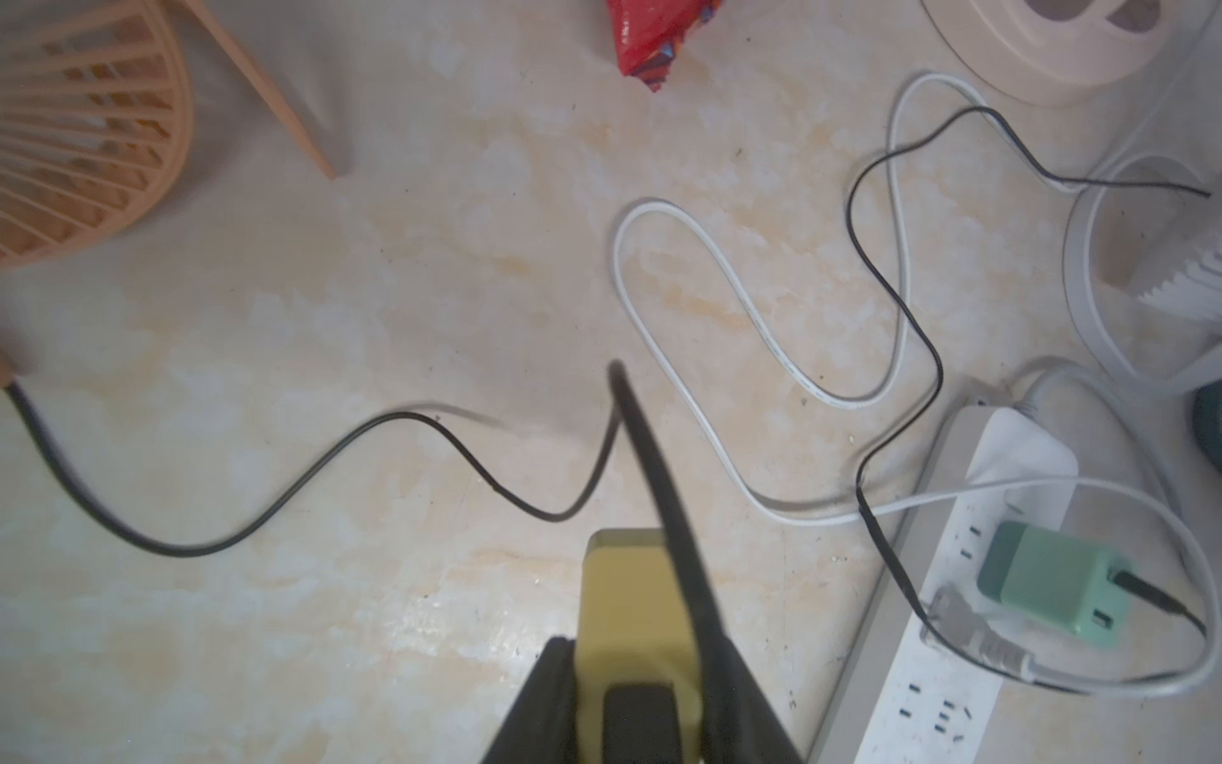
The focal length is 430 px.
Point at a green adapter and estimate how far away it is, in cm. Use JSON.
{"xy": [1046, 571], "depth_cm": 19.8}
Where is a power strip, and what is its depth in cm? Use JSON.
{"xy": [910, 709], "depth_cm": 21.5}
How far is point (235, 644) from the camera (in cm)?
17.2
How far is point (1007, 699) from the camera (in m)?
0.26
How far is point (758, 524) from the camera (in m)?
0.23
